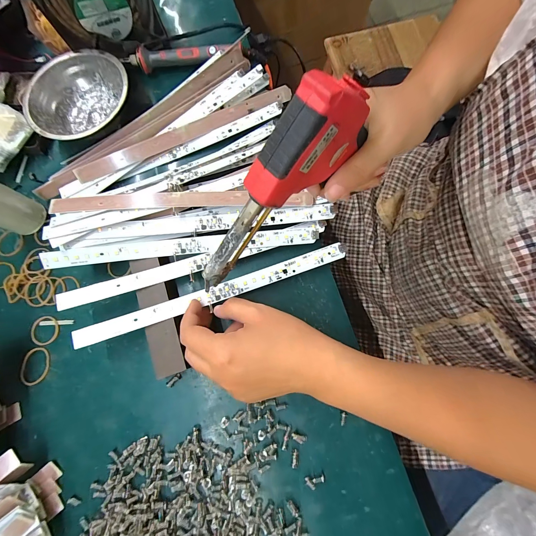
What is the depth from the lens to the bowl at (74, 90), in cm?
33.9
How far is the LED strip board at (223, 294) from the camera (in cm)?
27.5
